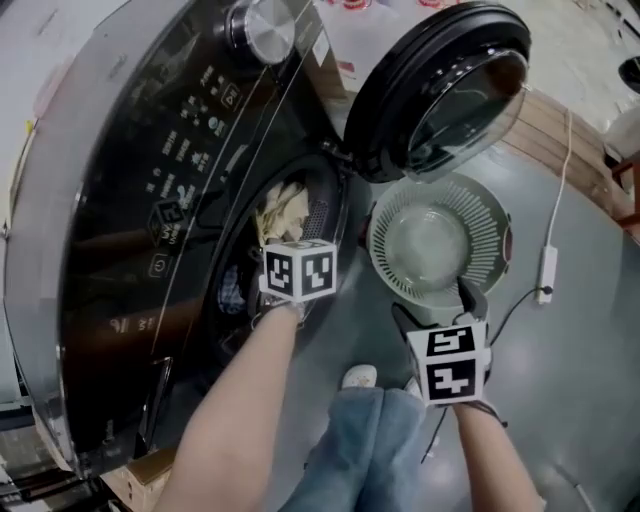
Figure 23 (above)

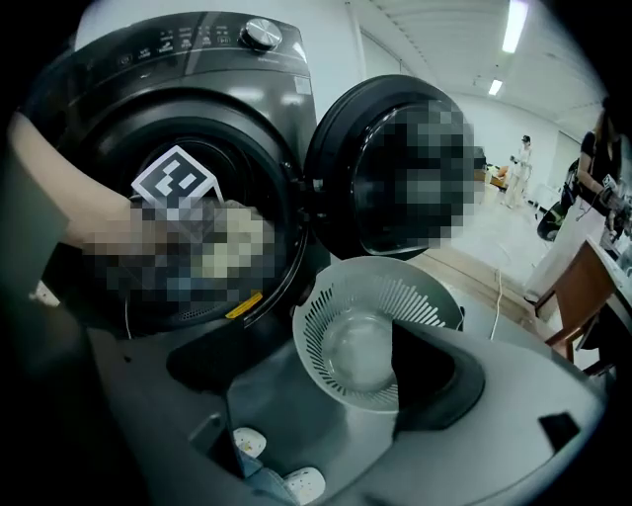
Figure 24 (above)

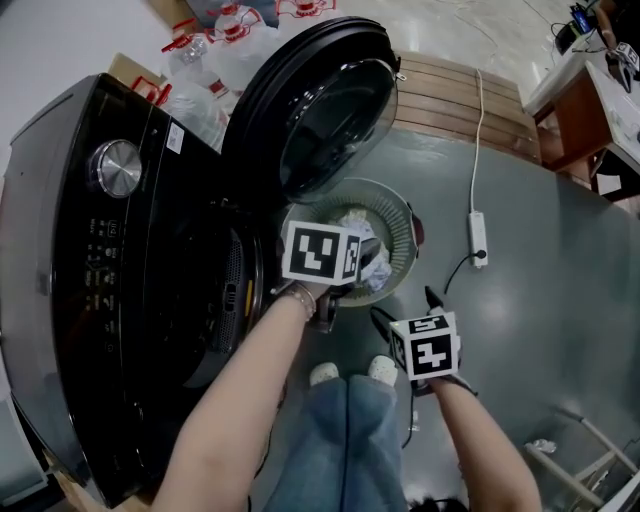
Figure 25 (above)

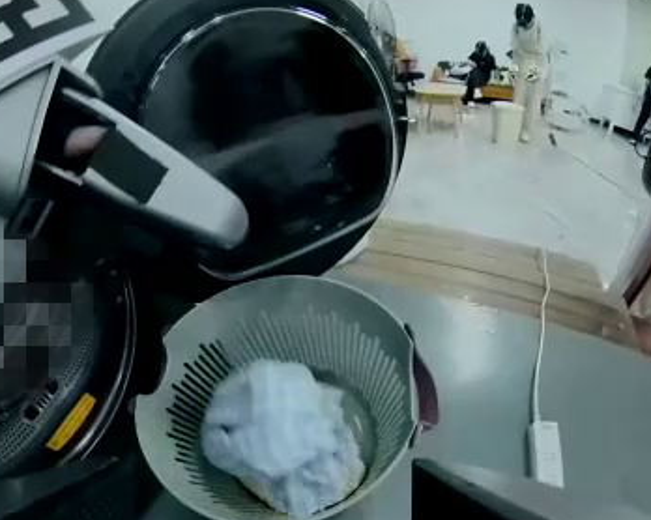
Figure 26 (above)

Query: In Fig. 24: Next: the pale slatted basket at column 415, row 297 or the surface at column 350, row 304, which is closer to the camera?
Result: pale slatted basket at column 415, row 297
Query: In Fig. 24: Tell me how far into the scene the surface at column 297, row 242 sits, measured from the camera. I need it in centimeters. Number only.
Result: 37
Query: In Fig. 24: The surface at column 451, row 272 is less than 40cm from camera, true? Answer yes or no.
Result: No.
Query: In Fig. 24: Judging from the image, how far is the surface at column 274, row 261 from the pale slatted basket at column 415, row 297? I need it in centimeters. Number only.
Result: 39
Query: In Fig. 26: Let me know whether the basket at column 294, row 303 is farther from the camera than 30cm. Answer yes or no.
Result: Yes.
